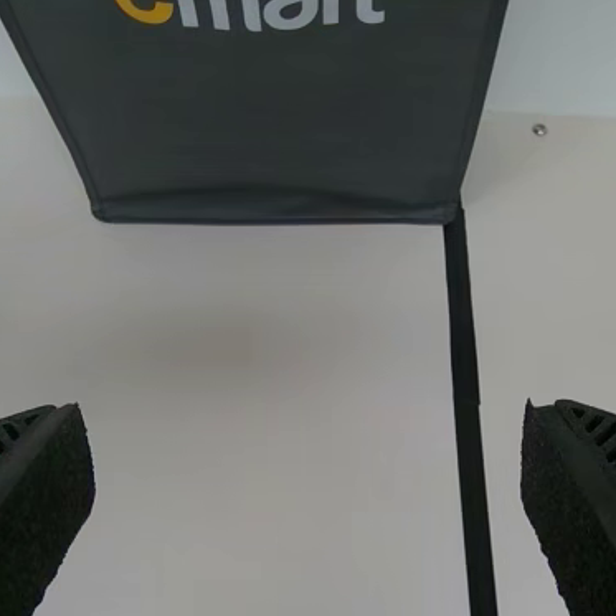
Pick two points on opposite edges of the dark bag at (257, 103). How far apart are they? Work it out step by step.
Physical size ≈ 28.9 cm
Edges: (47, 103), (481, 103)
Apparent size = 481 - 47 = 434 px
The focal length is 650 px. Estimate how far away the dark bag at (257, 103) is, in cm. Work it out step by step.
Depth = focal length × physical size / apparent size = 650 × 28.9 / 434 = 43.3 cm
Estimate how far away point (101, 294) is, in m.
0.497
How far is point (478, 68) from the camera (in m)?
0.404
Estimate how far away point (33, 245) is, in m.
0.513
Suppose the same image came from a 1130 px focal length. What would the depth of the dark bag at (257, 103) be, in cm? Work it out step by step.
Depth = focal length × physical size / apparent size = 1130 × 28.9 / 434 = 75.2 cm
